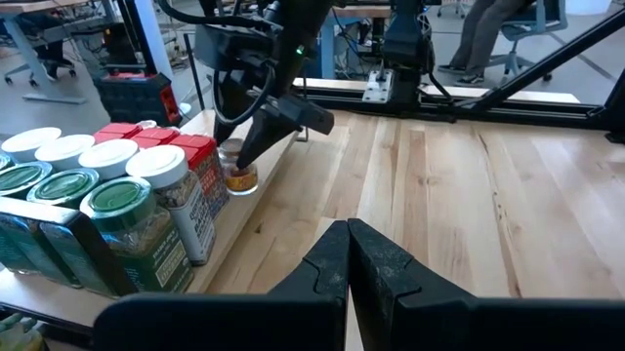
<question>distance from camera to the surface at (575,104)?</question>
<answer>Around 0.60 metres</answer>
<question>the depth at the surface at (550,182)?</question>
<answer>Around 0.45 metres</answer>
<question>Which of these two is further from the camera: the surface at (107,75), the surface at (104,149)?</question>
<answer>The surface at (107,75)</answer>
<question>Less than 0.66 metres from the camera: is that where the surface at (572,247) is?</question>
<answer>Yes</answer>
